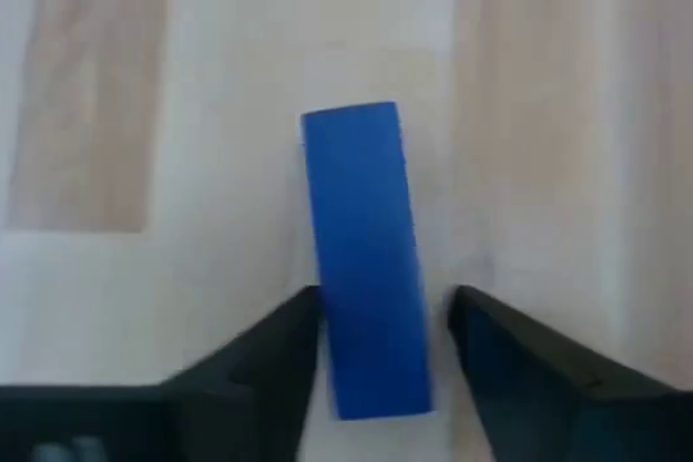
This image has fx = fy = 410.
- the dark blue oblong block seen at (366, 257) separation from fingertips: 2.0 cm
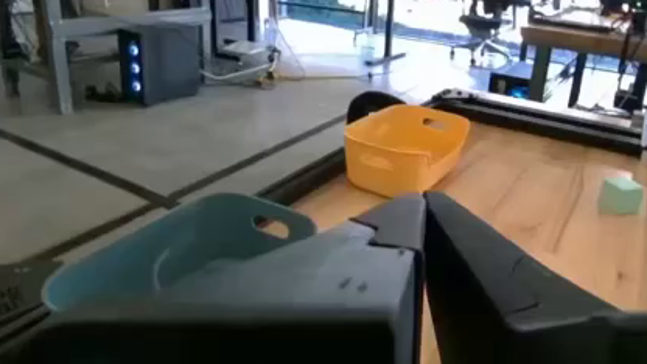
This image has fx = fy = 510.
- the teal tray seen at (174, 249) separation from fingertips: 29.8 cm
